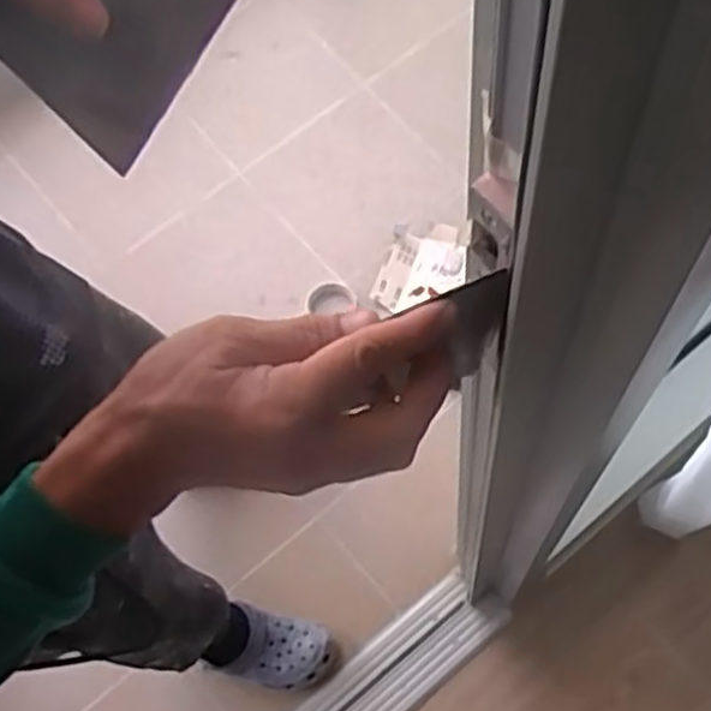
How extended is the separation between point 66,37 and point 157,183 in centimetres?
124.0

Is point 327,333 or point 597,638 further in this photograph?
point 597,638

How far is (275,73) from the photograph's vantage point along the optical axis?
5.591ft

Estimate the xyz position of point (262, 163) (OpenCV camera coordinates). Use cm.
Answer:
(-15.9, -33.6, 158.6)

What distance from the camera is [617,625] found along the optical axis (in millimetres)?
1210

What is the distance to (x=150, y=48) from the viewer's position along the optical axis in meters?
0.417

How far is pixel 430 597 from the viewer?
125.2 cm

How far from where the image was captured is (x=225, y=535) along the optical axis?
1.454 m

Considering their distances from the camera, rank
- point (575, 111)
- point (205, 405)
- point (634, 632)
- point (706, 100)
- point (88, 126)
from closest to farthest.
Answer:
point (205, 405) < point (88, 126) < point (706, 100) < point (575, 111) < point (634, 632)

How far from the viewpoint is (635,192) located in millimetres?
745

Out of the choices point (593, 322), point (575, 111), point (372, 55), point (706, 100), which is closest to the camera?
point (706, 100)

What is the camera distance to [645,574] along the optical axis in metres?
1.222

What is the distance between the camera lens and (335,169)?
5.244ft

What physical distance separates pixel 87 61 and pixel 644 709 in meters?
1.124

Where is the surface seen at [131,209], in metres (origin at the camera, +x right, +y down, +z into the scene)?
(-0.395, -0.255, 1.613)

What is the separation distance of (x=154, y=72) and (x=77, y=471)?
7.45 inches

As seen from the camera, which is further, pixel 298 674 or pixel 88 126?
pixel 298 674

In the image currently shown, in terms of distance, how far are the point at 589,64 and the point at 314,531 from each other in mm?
905

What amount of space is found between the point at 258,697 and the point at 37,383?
935 mm

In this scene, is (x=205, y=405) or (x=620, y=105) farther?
(x=620, y=105)

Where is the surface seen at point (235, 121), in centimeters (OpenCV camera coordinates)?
(-21.3, -42.5, 165.4)

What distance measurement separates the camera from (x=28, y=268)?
557 mm

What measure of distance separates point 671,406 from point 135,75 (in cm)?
101.1
